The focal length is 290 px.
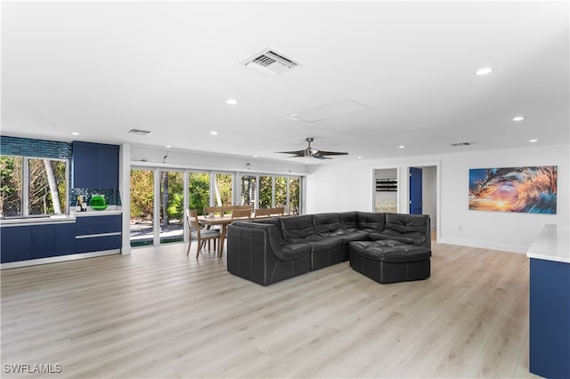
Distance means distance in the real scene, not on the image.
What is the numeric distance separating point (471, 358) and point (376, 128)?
3125 millimetres

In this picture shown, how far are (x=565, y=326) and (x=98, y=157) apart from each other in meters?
7.24

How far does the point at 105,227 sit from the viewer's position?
5.89m

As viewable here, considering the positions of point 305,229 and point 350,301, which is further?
point 305,229

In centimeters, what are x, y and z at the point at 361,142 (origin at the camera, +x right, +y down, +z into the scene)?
(151, -93, 575)

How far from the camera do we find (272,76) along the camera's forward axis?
2.45m

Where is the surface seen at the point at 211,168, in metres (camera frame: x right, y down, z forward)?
(-1.98, -0.56, 7.82)

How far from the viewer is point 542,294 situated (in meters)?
2.15

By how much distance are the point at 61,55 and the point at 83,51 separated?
227mm

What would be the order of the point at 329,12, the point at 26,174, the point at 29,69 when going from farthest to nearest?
the point at 26,174 > the point at 29,69 > the point at 329,12

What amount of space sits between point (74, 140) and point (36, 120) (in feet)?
5.63

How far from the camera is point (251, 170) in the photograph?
8.85 m

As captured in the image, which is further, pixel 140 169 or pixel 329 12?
pixel 140 169

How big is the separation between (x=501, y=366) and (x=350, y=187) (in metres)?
7.45

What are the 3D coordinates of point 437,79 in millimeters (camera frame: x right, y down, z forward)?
(1321, -951, 2510)

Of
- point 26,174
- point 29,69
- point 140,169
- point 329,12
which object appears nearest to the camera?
point 329,12

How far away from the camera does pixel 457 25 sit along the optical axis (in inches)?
66.4

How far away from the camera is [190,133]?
16.4 feet

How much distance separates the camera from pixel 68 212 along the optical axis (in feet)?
19.5

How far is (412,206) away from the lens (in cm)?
875

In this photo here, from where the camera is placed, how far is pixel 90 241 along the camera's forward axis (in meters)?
5.70

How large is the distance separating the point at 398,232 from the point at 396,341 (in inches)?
138

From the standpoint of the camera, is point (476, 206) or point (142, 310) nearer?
point (142, 310)
